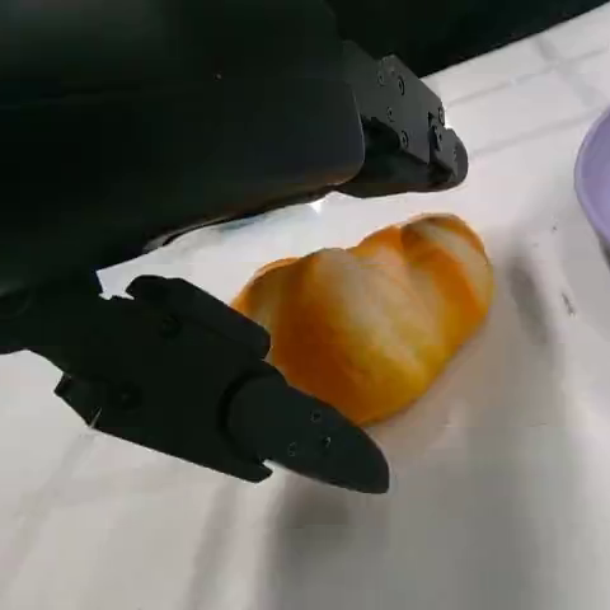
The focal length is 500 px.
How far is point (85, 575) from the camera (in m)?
0.167
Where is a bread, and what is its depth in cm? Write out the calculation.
Pixel: (372, 324)
Edge pixels: (341, 248), (432, 384)
Apparent size = √((432 - 341)² + (384 - 248)²) = 164 px
Physical size ≈ 5.2 cm
Depth = focal length × physical size / apparent size = 500 × 5.2 / 164 = 15.9 cm
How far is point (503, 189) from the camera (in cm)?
24.7
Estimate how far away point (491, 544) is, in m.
0.126
